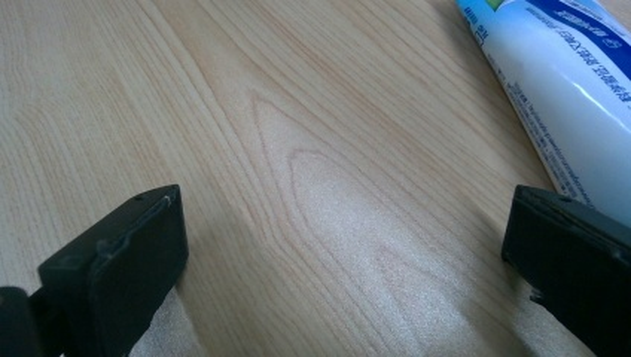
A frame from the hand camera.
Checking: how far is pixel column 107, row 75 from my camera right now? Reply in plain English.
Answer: It's roughly 129 mm from the lens.
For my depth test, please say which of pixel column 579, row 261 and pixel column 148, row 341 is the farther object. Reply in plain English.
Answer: The more distant is pixel column 148, row 341.
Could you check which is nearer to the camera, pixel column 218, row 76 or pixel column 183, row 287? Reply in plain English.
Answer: pixel column 183, row 287
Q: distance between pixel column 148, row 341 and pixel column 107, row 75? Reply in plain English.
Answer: I get 103 mm.
